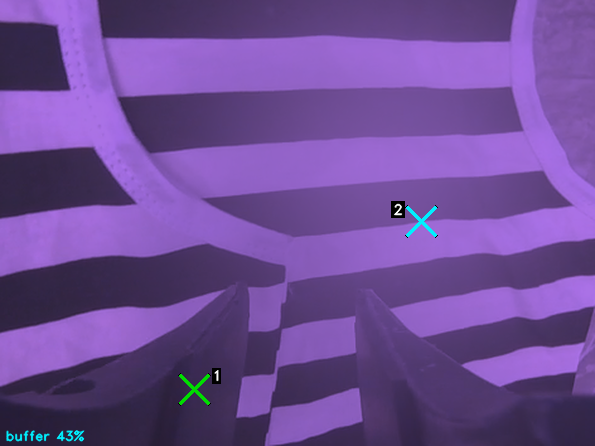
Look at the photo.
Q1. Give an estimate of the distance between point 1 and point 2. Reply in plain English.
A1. 15.0 centimeters

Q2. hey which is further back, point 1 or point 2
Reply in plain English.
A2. Point 2 is the farther one.

